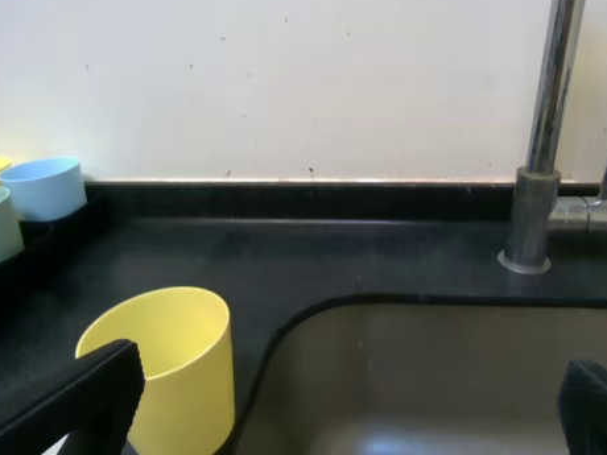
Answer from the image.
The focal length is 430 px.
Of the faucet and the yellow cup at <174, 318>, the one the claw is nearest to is the yellow cup.
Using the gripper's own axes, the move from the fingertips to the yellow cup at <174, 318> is 113 mm left, 105 mm down and 138 mm forward.
